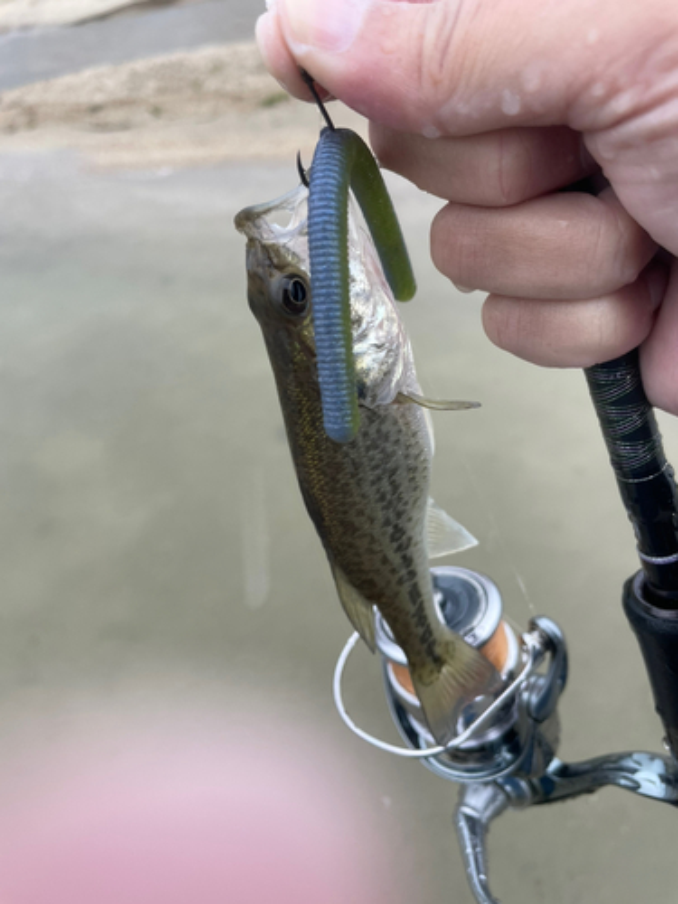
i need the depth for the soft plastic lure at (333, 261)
163 mm

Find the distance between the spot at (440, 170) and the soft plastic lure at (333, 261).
39 mm

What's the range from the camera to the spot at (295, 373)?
212 mm

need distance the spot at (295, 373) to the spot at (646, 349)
77 mm

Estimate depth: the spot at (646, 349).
211 mm

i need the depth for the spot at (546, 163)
185 mm

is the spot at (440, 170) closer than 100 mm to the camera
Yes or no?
no

